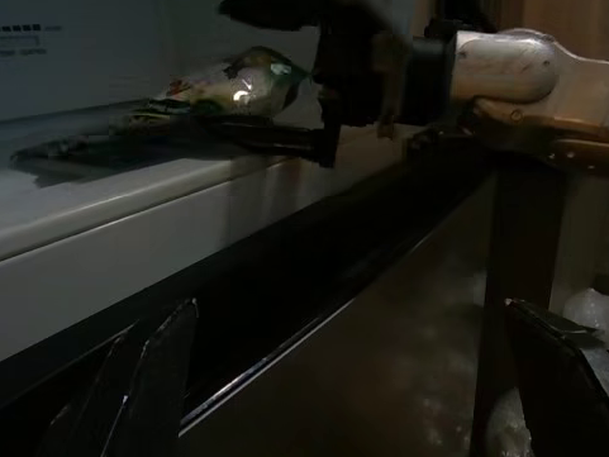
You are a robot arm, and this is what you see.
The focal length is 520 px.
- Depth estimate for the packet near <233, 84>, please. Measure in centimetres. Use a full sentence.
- Along the camera's viewing axis, the packet near <233, 84> is 33.8 cm out.
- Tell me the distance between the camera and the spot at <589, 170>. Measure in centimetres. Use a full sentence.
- The image puts the spot at <589, 170> at a depth of 27.5 cm.
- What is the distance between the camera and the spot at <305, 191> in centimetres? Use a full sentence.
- The camera's distance to the spot at <305, 191> comes out to 33.0 cm.
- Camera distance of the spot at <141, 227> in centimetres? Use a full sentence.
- The z-distance from the camera to the spot at <141, 227> is 22.8 cm.
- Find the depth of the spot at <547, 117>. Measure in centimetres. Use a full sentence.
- Looking through the camera, the spot at <547, 117> is about 27.1 cm away.
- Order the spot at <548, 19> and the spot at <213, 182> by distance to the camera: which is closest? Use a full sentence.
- Out of the spot at <548, 19> and the spot at <213, 182>, closest to the camera is the spot at <213, 182>.
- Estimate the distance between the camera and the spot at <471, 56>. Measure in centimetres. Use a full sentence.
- The spot at <471, 56> lies at roughly 27.5 cm from the camera.
